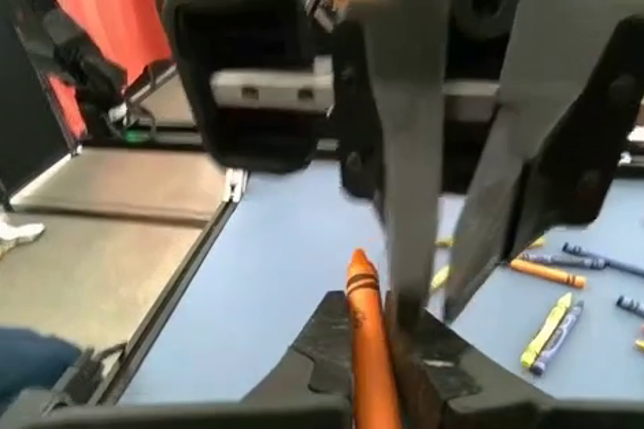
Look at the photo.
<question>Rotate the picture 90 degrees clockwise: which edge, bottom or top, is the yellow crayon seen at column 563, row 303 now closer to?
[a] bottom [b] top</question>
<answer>[a]</answer>
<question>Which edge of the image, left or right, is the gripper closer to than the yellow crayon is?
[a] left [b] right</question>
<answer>[a]</answer>
